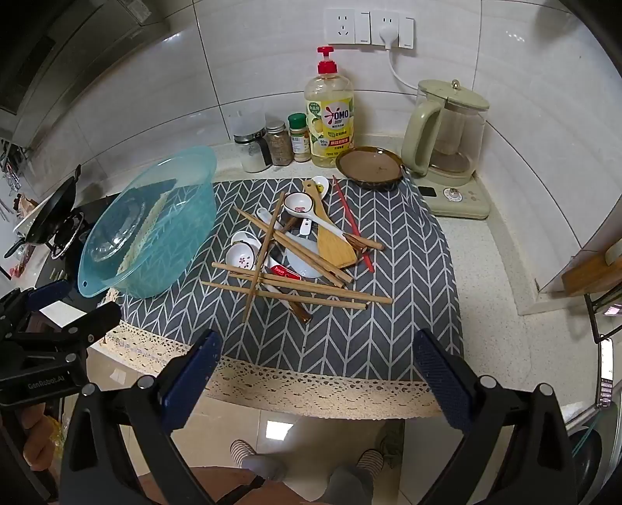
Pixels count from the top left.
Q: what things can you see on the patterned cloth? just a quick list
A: chopsticks, spoons, a wooden spatula, a blue basin, a brown dish
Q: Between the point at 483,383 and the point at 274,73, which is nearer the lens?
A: It's the point at 483,383.
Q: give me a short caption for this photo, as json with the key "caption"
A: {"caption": "a messy pile of kitchen utensils on a counter, seen between robot grippers"}
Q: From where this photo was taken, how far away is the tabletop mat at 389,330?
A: Around 0.29 m.
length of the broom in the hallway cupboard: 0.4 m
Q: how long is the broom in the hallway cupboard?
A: the broom in the hallway cupboard is 0.4 m long.
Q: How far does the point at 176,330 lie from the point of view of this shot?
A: Maybe 0.30 m.
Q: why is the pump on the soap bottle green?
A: it's not green, the pump on the soap bottle is red.
